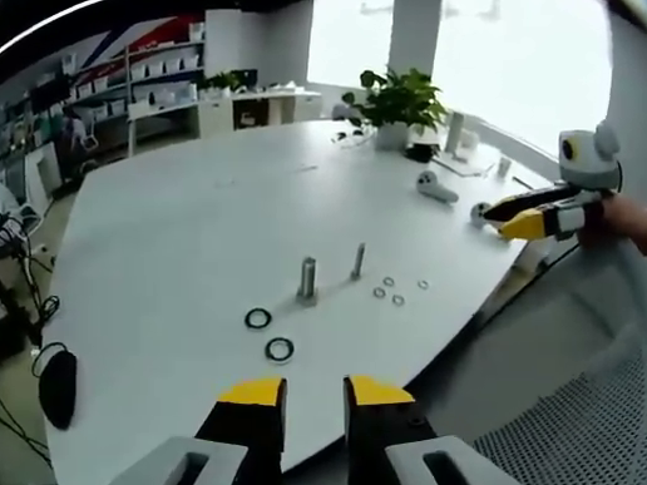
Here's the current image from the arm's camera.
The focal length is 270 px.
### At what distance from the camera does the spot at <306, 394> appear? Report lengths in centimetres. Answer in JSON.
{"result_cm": 25.4}

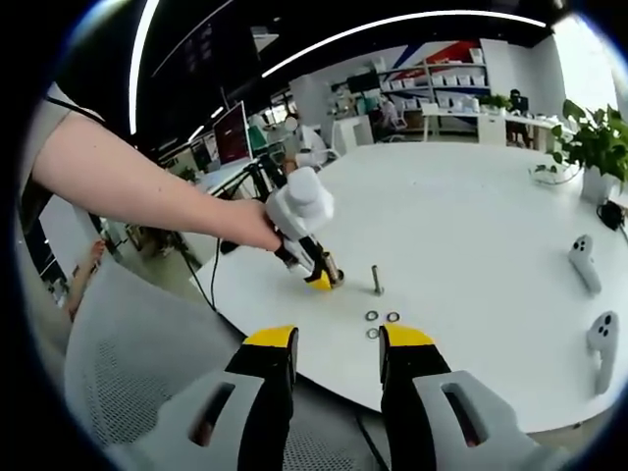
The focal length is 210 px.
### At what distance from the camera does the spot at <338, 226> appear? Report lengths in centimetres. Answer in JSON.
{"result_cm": 52.2}

